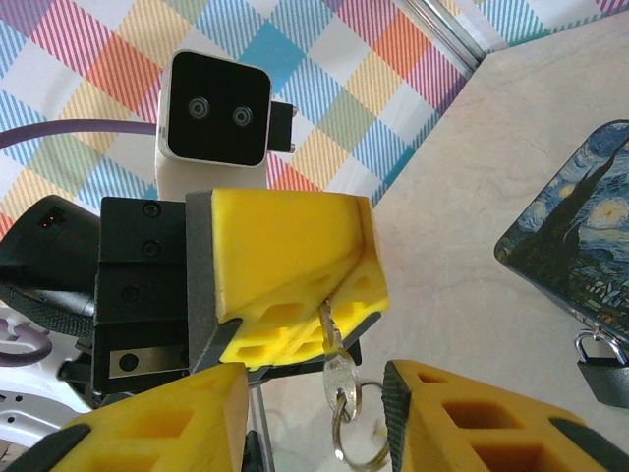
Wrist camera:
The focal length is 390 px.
Input: Along the line the hand is pointing, how far ahead of the fingertips does the blue tin at [575, 245] lie?
Output: 5.9 inches
Input: To grab the padlock at [601, 362], do I steer left or right?
Output: right
Input: The blue tin at [575, 245], relative to the gripper: left side or right side?
Output: right
